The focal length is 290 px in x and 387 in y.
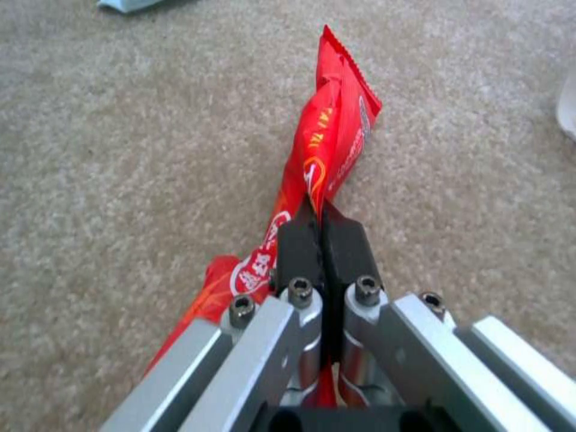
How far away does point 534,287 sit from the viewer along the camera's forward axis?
137 millimetres

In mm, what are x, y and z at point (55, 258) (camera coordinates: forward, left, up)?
(135, 109, -14)

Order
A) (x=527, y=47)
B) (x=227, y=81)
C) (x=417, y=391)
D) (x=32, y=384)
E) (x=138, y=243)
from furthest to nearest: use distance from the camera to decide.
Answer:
(x=527, y=47)
(x=227, y=81)
(x=138, y=243)
(x=32, y=384)
(x=417, y=391)

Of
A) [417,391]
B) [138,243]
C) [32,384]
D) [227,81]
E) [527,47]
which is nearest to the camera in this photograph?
[417,391]

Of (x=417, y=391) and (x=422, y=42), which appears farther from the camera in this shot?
(x=422, y=42)

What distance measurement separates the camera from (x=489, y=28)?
1.000 feet

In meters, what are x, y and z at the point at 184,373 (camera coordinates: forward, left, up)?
(0.067, 0.024, -0.027)

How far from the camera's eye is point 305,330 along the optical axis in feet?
0.29

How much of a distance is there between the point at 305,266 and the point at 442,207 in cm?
10.2

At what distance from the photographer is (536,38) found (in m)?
0.29

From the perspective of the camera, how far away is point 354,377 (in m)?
0.10

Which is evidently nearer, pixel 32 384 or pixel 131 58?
pixel 32 384

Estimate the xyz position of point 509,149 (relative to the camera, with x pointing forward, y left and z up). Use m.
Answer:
(0.194, -0.148, 0.034)

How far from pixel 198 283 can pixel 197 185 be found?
0.05 m

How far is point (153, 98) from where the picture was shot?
0.21m

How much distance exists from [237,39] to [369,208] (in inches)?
7.11

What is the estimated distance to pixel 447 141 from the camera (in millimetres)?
195

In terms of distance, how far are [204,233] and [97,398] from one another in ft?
0.22

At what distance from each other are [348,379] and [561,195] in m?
0.17

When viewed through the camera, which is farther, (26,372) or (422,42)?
(422,42)

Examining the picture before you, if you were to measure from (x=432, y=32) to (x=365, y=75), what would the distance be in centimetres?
11.2

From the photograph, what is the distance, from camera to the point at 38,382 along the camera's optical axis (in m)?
0.11

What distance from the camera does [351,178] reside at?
17.4cm
